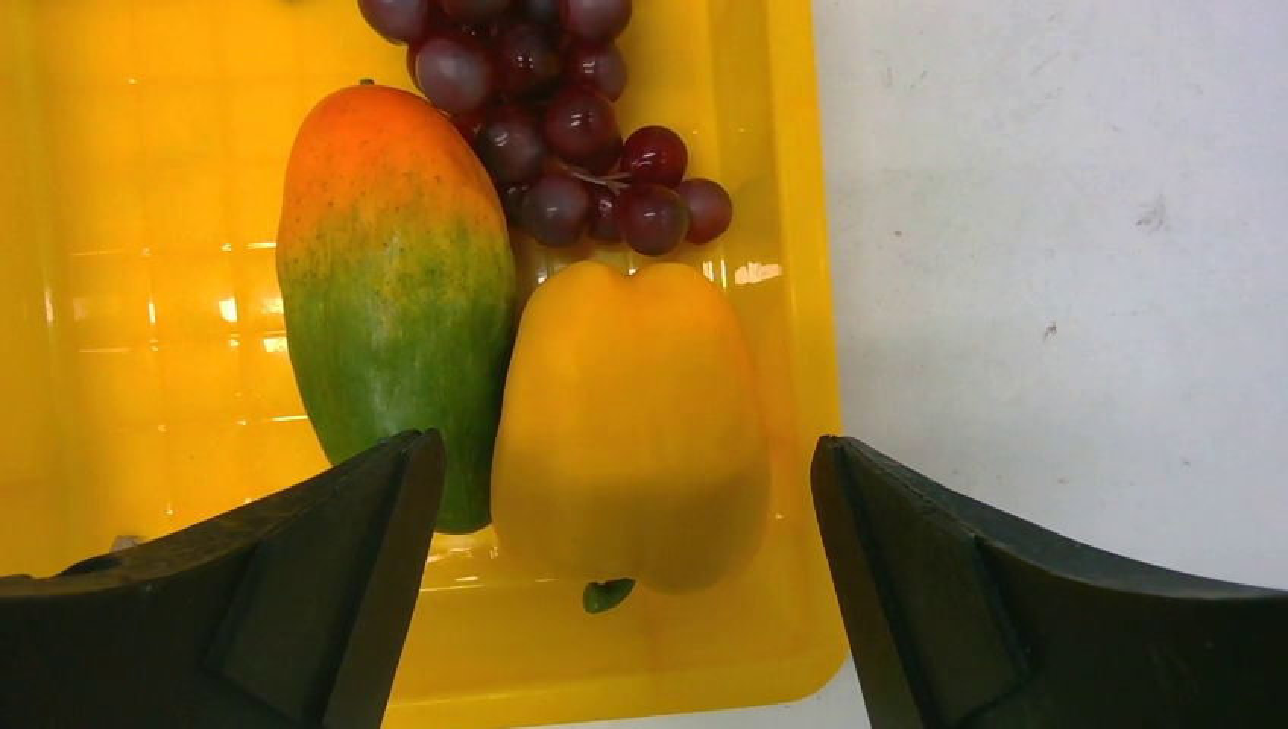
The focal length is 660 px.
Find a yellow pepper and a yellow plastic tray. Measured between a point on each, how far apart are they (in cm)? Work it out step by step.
Yellow pepper: pixel (632, 448), depth ~ 15.3 cm
Yellow plastic tray: pixel (158, 90), depth ~ 20.9 cm
Offset in the image plane ~ 18.6 cm
Depth offset = 20.9 - 15.3 = 5.6 cm
Total distance = sqrt(offset in the image plane**2 + depth offset**2) = sqrt(18.6**2 + 5.6**2) = 19.4 cm
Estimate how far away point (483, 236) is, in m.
0.166
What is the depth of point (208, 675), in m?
0.068
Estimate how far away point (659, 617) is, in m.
0.184
